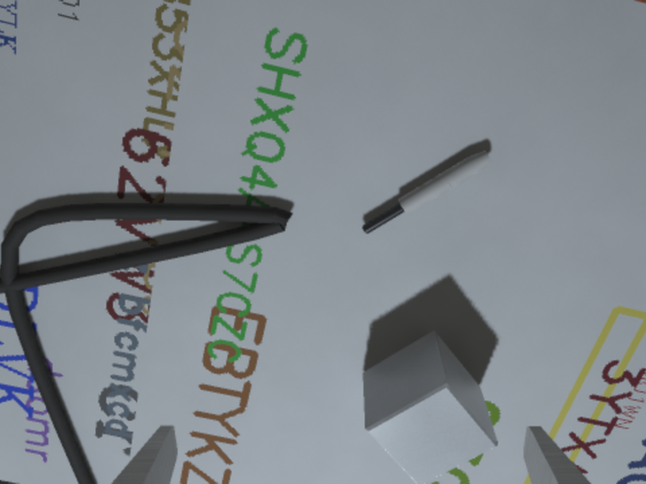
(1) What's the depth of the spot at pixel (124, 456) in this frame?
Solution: The distance from the camera to the spot at pixel (124, 456) is 11.8 inches.
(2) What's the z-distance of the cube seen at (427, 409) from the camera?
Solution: The depth at the cube seen at (427, 409) is 9.2 inches.
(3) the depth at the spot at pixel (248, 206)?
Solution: The estimated depth of the spot at pixel (248, 206) from the camera is 9.3 inches.
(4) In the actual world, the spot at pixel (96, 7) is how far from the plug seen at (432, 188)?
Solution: As the crow flies, the spot at pixel (96, 7) to the plug seen at (432, 188) is 5.3 inches.
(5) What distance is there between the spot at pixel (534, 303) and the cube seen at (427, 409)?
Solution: The spot at pixel (534, 303) and the cube seen at (427, 409) sit about 2.6 inches from each other.
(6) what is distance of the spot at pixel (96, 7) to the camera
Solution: The distance from the camera to the spot at pixel (96, 7) comes out to 8.3 inches.
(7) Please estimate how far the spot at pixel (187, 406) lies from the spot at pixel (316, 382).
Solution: The real-world distance between the spot at pixel (187, 406) and the spot at pixel (316, 382) is approximately 2.5 inches.
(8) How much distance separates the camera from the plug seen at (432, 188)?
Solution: In camera coordinates, the plug seen at (432, 188) has a depth of 9.0 inches.
